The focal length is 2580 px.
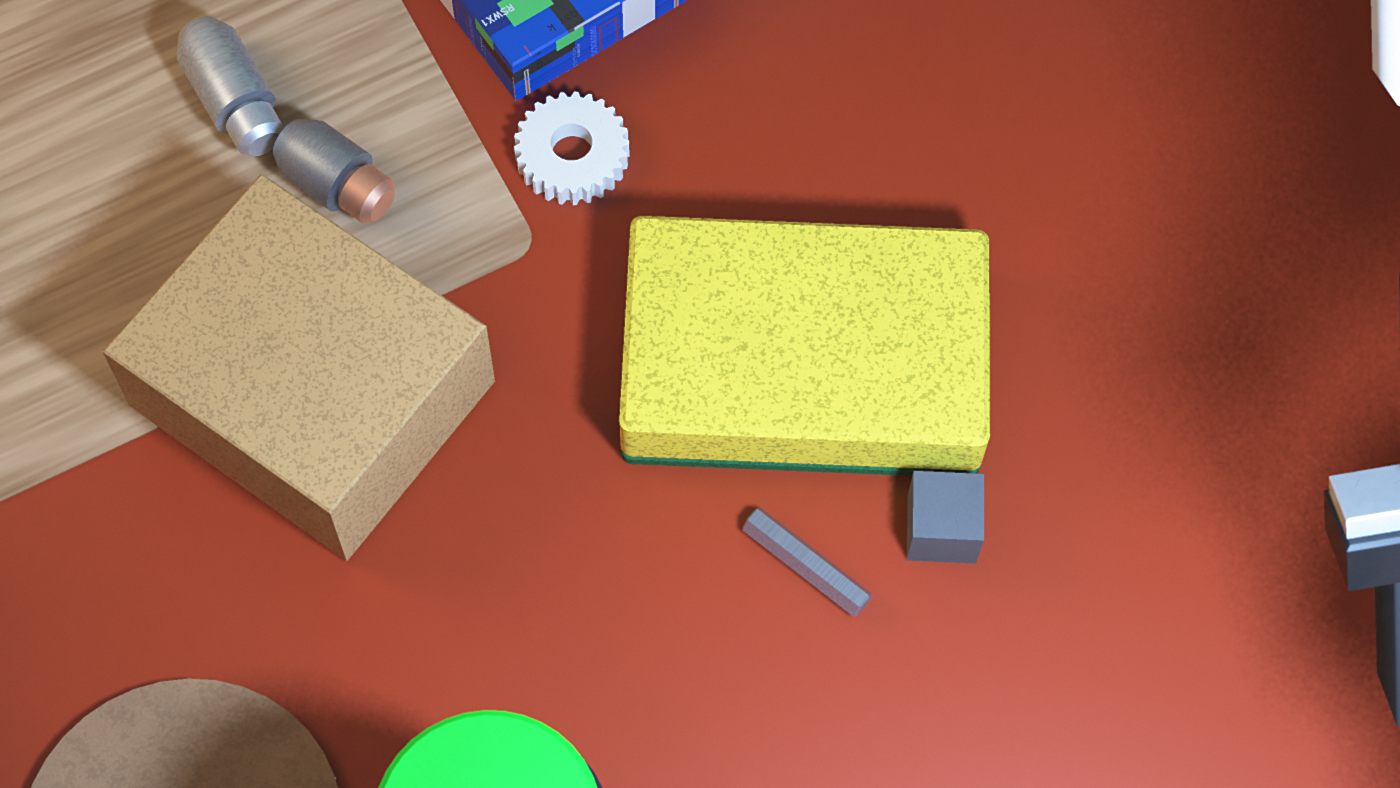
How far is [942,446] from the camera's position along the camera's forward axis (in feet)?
2.615

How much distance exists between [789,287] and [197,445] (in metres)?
0.192

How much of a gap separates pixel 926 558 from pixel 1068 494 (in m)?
0.051

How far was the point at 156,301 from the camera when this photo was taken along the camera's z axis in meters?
0.793

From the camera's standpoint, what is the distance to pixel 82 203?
85.6 centimetres

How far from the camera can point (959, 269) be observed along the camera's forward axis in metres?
0.816

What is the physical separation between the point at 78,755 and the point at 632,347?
20.9cm

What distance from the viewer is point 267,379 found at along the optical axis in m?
0.783

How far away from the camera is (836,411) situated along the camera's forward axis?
797mm

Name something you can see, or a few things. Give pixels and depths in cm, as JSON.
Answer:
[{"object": "sponge", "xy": [805, 347], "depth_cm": 80.5}]

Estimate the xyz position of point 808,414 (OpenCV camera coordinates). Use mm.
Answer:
(33, 6, 797)

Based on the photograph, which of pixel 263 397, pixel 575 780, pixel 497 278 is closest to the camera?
pixel 575 780

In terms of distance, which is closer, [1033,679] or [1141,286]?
[1033,679]

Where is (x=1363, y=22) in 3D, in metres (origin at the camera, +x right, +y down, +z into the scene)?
(0.228, -0.128, 0.889)

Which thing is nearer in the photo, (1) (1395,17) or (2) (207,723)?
(1) (1395,17)

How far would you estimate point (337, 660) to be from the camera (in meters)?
0.797

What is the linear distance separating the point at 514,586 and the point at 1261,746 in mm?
235

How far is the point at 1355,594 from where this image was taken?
809 mm
